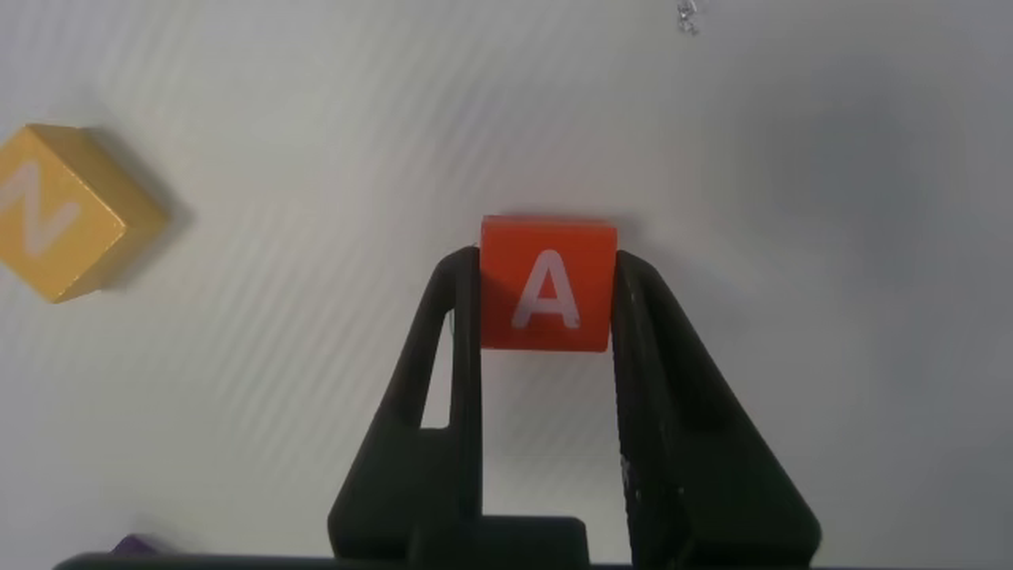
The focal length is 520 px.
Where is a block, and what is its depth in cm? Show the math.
Position in the image: (545, 285)
Edges: (544, 350), (549, 217)
Size in pixels = √((549 − 544)² + (350 − 217)²) = 133 px
True size ≈ 3.0 cm
Distance = focal length × true size / size in pixels = 520 × 3.0 / 133 = 11.7 cm
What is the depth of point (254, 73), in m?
0.119
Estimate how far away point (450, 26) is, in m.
0.118
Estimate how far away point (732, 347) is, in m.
0.139
